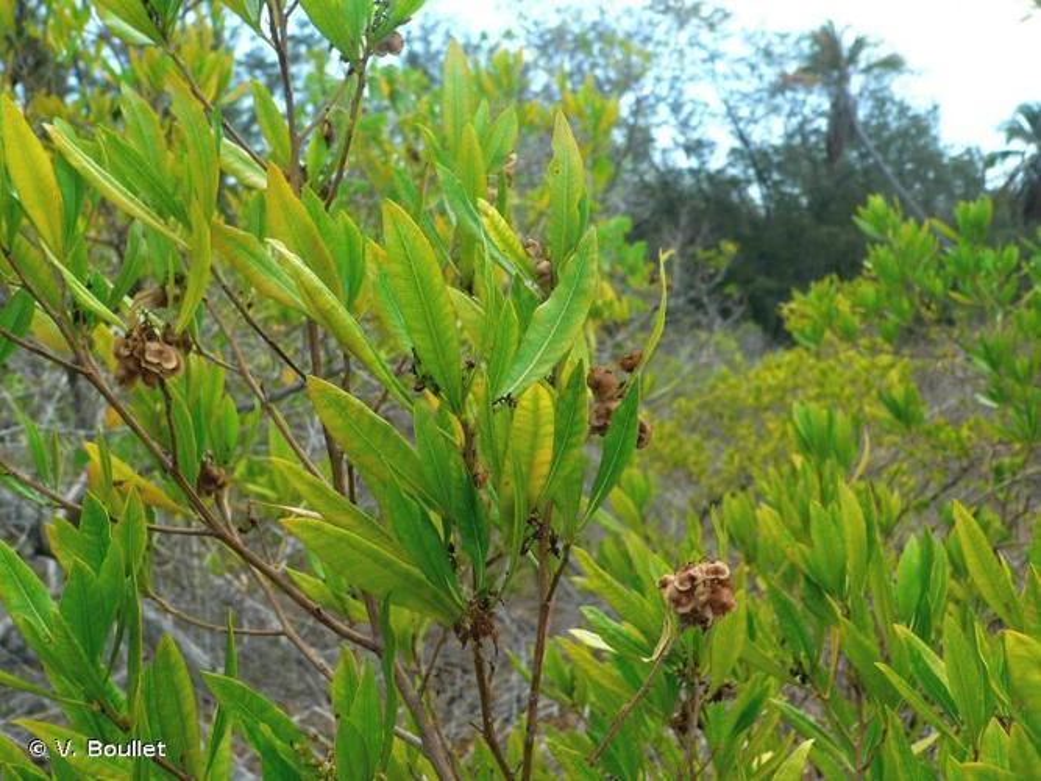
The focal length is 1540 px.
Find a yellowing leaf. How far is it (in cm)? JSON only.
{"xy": [423, 302], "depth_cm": 57.6}
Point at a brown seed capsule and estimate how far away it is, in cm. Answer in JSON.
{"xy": [699, 592], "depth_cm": 63.3}
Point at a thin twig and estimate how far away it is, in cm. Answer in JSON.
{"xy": [262, 395], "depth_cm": 71.1}
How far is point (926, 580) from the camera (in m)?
0.753
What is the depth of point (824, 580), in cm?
79.0
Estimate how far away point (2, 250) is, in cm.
62.6
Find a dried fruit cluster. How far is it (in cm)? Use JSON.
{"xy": [612, 395], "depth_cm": 64.9}
